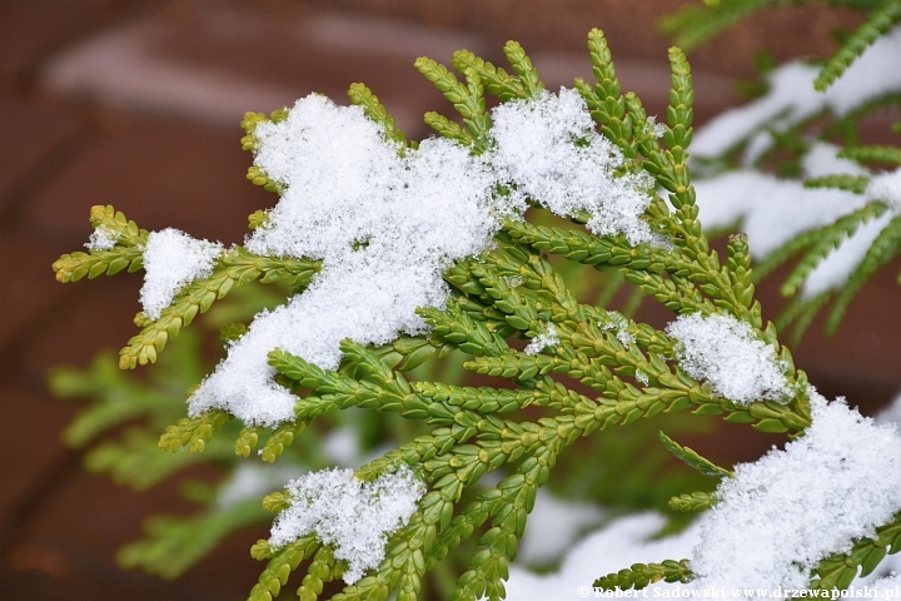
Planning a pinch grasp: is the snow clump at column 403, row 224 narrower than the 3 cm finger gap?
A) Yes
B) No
B
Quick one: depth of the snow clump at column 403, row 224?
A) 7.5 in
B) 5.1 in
A
